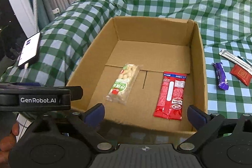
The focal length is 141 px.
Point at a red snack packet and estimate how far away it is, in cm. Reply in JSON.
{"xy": [171, 95], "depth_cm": 33.9}
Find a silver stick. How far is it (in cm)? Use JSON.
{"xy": [236, 61], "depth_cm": 43.0}
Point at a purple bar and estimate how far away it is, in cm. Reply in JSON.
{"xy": [221, 78], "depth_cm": 37.4}
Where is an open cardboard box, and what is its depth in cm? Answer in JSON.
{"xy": [201, 63], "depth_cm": 29.7}
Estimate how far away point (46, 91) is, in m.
0.117
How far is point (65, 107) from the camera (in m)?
0.135
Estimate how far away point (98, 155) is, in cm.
4.9
